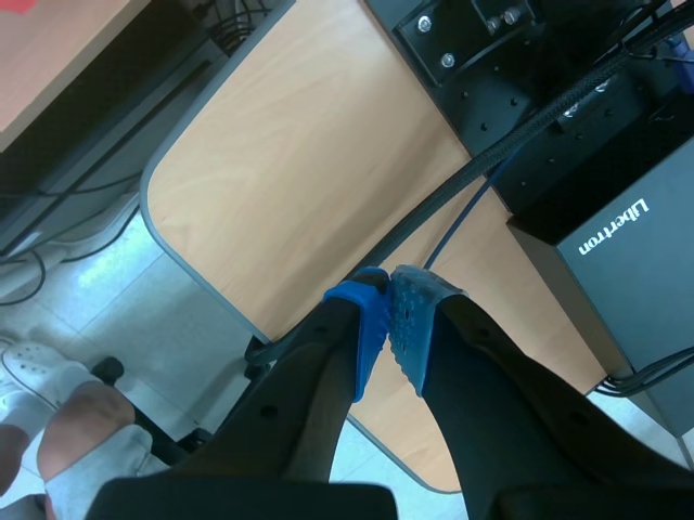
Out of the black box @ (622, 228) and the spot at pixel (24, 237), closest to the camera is the black box @ (622, 228).
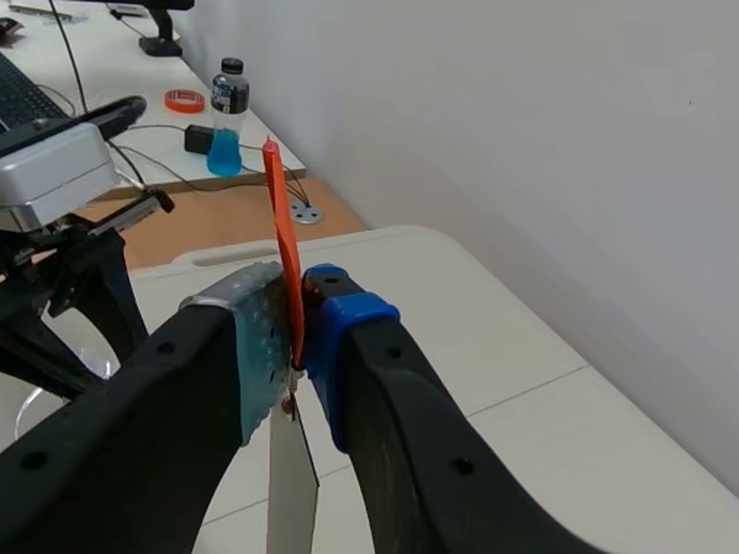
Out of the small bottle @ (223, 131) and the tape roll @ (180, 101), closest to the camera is the small bottle.
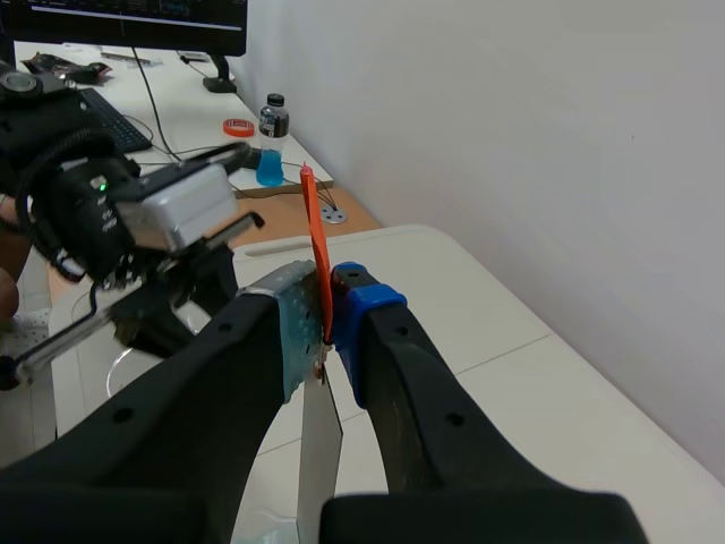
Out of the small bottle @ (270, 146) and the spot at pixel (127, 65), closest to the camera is the small bottle @ (270, 146).
